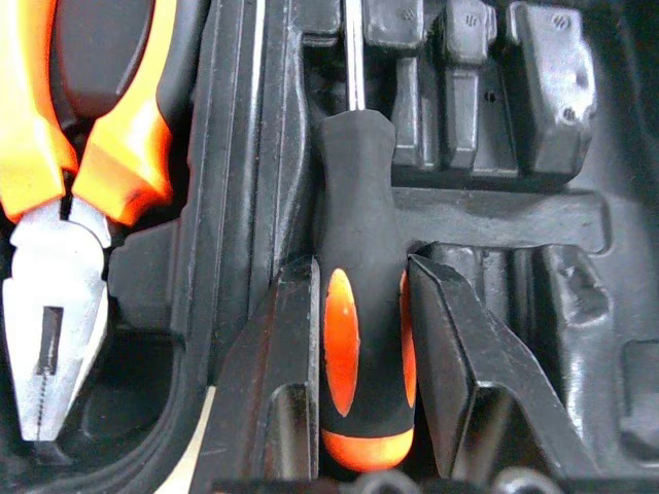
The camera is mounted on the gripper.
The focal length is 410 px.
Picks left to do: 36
[request] depth from camera for pixel (189,440)
No need to be exact. Reply in plain English.
[reply] Estimated at 84 millimetres.
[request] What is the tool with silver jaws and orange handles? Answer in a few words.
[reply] A pair of pliers
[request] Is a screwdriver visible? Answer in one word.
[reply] Yes
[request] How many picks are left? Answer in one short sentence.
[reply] There are 36 picks left.
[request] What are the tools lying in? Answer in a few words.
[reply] A black molded plastic tool case
